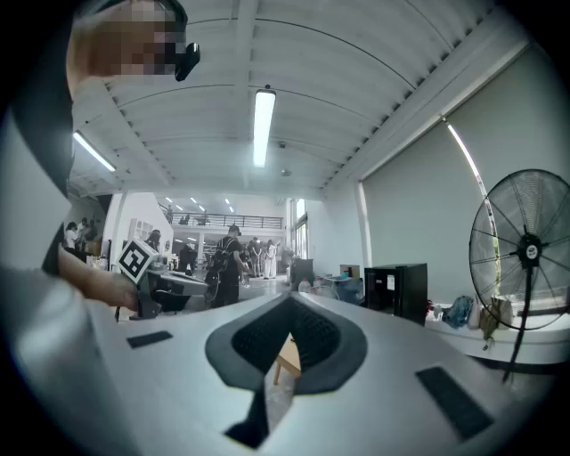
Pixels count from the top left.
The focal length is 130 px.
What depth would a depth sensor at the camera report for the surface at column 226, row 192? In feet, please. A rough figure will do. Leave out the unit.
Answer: 10
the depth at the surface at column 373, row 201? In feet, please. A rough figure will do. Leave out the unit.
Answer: 7
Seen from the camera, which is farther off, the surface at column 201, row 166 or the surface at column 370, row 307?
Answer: surface at column 201, row 166
